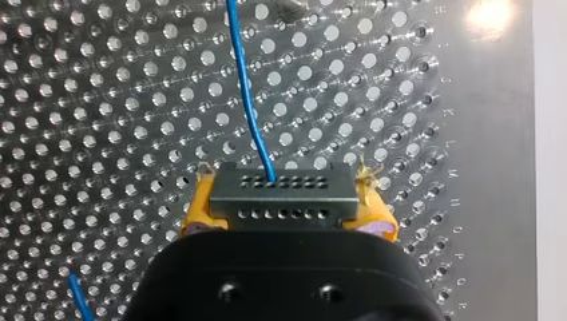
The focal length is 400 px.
How far does the point at [452, 266] lie from the point of view of this shot? Answer in meters. 0.280
Estimate how far from the lens the point at [26, 88] is. Answer in meters. 0.283
What's the depth to the point at [408, 153]? Answer in meters. 0.261
What's the distance from my viewpoint to the point at [86, 244]? Answer in meters. 0.315
Which is at less depth: the point at [326, 151] or the point at [91, 290]? point at [326, 151]
Can you tell how far the point at [483, 229] is from the camera? Answer in meters. 0.269
